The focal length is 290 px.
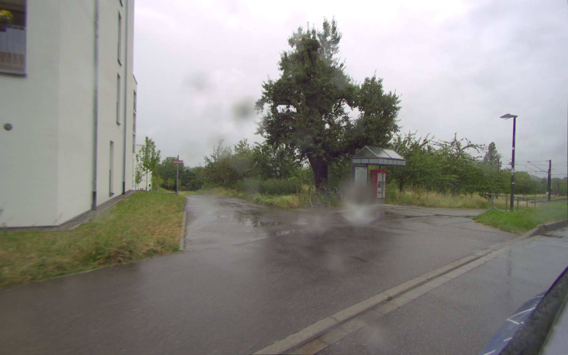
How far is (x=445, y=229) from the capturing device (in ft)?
26.5

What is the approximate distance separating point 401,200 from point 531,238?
9.77 metres

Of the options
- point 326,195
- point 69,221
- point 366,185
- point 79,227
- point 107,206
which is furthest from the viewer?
point 366,185

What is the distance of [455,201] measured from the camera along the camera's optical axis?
21654 millimetres

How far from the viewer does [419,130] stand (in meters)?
24.9

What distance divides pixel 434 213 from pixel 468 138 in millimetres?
19480

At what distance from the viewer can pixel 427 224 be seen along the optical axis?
8999 mm

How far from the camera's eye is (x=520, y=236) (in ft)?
23.8

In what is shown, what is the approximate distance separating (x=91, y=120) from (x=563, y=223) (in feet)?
51.4

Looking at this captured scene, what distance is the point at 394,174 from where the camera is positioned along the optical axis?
23.6 metres

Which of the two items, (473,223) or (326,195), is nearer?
(473,223)

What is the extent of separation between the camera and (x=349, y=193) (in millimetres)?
15748

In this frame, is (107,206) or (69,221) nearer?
(69,221)

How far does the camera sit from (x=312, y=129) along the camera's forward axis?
15.0 meters

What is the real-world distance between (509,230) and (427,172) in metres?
17.8

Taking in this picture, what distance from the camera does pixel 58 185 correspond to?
23.6 ft

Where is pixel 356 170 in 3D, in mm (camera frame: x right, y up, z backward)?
(4014, 185, -15571)

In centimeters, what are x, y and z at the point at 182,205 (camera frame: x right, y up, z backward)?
(-381, -118, -1141)

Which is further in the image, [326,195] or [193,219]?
[326,195]

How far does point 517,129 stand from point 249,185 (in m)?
13.8

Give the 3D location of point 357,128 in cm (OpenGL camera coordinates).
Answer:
(433, 247, -1650)

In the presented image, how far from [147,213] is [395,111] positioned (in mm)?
13283

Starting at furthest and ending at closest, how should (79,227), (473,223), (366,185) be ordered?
(366,185), (473,223), (79,227)
